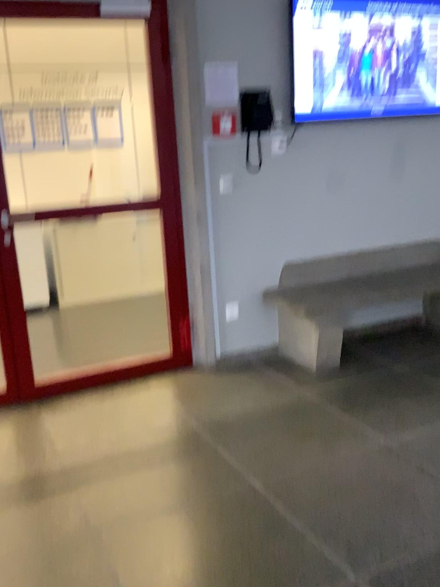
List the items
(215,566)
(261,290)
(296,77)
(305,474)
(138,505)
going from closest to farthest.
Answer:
(215,566)
(138,505)
(305,474)
(296,77)
(261,290)

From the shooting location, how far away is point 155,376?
3732 mm

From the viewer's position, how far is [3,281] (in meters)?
3.36

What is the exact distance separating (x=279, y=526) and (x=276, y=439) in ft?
2.18

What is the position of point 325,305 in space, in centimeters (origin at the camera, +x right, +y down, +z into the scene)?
(62, 7, 360)

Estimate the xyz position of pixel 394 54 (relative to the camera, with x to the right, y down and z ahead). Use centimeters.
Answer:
(112, -153, 397)

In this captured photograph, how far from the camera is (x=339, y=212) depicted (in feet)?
13.5

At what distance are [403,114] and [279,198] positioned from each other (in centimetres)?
104

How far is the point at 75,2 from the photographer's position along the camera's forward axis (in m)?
3.20

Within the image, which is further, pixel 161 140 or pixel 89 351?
pixel 89 351

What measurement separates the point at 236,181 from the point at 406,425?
173 centimetres

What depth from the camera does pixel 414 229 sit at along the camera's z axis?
4399 millimetres

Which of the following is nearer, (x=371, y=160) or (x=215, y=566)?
(x=215, y=566)

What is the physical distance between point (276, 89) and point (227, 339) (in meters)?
1.58

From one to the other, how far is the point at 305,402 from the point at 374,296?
0.89m

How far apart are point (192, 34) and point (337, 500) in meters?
2.59

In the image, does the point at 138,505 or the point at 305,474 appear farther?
the point at 305,474

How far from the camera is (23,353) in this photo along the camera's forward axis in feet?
11.4

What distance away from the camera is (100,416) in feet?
10.5

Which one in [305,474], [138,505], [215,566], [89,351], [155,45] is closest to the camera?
[215,566]

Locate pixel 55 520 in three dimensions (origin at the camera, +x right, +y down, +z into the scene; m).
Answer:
(-0.63, 0.86, 2.32)

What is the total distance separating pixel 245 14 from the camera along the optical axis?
11.7 feet

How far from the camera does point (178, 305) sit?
12.6 ft
